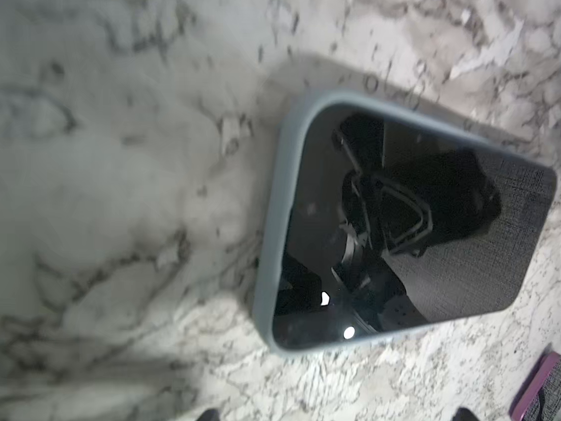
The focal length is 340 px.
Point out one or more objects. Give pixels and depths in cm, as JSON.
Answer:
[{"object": "soft grey-blue phone case", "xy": [277, 220], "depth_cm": 9.1}]

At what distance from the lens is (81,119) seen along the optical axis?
74mm

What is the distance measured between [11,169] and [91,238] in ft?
0.06

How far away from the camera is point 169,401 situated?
9.9 centimetres

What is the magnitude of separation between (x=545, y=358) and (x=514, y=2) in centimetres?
29.3

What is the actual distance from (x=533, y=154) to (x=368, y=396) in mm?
145

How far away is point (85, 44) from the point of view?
72 millimetres

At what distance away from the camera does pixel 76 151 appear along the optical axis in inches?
2.96

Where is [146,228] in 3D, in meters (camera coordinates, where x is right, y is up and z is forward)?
(-0.030, -0.004, 0.085)

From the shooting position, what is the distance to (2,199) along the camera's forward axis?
0.237ft

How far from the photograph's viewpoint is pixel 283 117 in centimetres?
9.3

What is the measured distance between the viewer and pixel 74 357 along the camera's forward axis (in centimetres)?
8.5

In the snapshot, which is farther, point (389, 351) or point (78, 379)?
point (389, 351)

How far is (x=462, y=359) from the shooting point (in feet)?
0.60

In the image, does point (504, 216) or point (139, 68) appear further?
point (504, 216)

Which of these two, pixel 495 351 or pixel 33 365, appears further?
pixel 495 351

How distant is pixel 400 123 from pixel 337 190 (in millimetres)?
27

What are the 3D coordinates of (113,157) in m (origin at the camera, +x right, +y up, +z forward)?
(-0.034, 0.010, 0.078)
